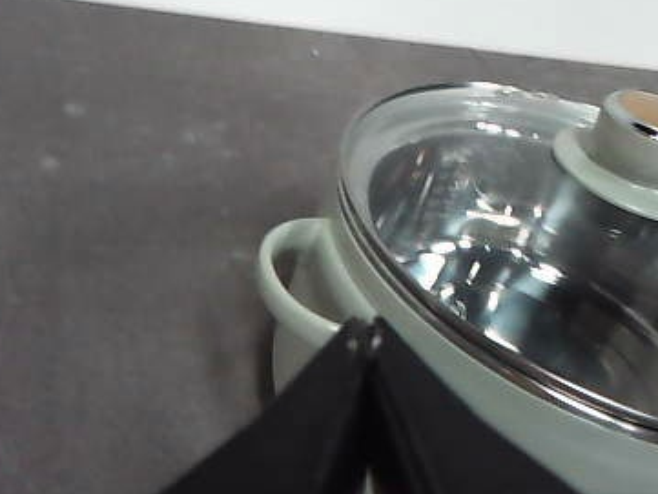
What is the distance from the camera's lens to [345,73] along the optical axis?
2.446 ft

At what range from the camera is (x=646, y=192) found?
12.41 inches

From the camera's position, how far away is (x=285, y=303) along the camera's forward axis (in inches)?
11.44

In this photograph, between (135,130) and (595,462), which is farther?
(135,130)

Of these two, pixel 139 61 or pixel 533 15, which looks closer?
pixel 139 61

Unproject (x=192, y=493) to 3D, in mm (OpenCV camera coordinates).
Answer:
(-13, 24, 83)

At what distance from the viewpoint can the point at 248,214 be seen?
1.764 ft

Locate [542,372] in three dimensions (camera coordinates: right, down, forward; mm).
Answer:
(68, 40, 267)

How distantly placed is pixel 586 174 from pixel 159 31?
49.5 cm

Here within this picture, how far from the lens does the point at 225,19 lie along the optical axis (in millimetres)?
773

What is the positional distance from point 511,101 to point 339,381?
13.73 inches

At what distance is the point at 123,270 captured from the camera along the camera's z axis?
46.8 cm

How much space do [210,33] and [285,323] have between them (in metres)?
0.510

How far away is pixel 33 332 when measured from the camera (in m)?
0.418

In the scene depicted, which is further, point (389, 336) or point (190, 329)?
point (190, 329)

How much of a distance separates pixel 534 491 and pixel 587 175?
25.7cm

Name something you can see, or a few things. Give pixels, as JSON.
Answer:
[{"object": "lid", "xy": [607, 259]}]

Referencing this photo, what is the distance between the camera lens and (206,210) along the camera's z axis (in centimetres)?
53.1
